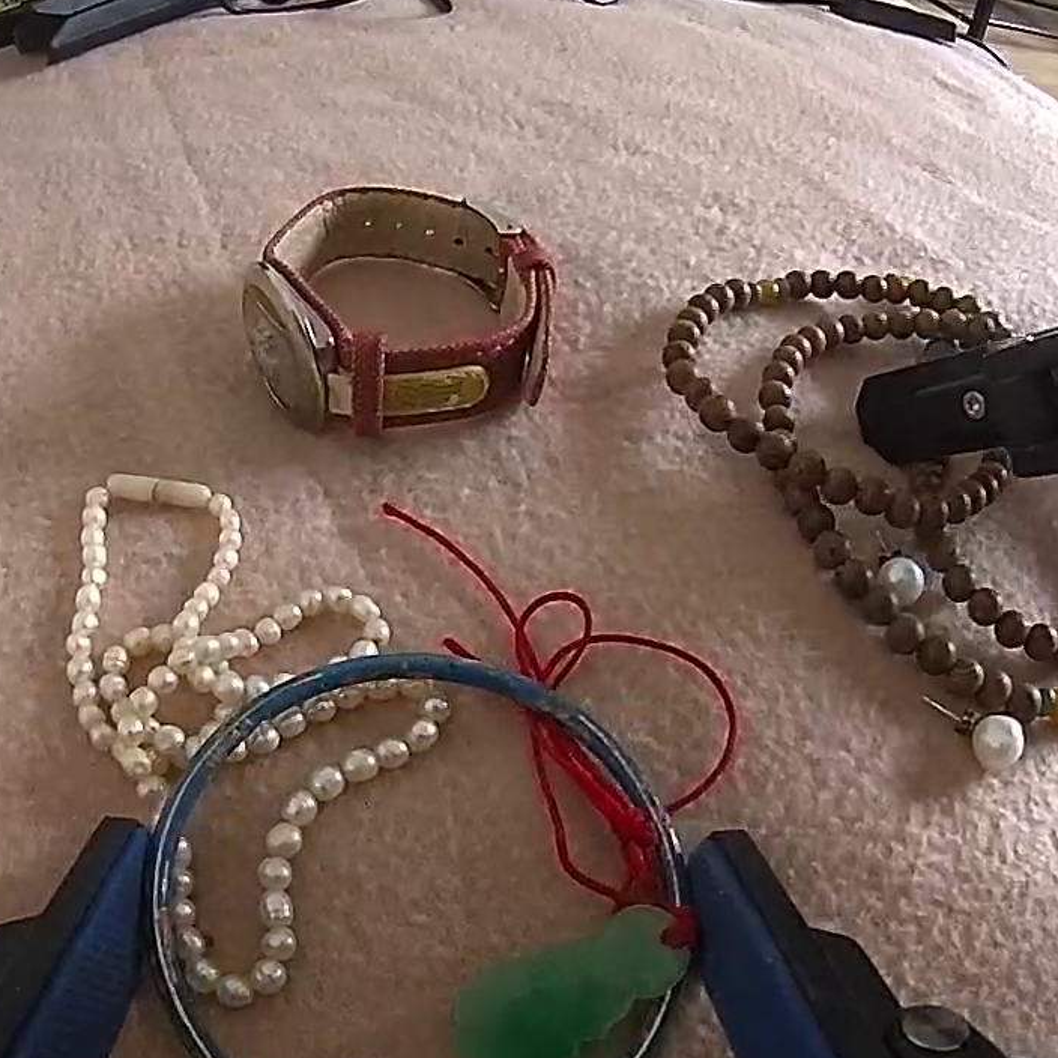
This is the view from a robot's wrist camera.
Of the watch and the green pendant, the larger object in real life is the watch.
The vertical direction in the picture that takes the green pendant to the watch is up.
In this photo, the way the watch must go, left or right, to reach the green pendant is right.
